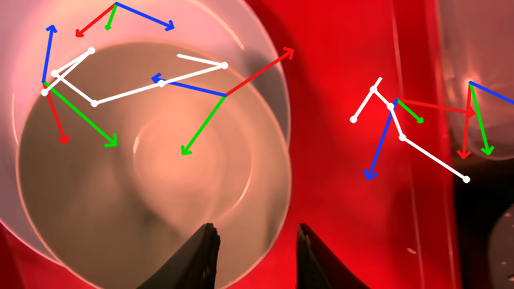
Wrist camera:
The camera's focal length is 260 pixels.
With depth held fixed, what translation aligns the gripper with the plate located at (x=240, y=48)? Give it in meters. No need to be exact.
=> 0.01 m to the left / 0.06 m up
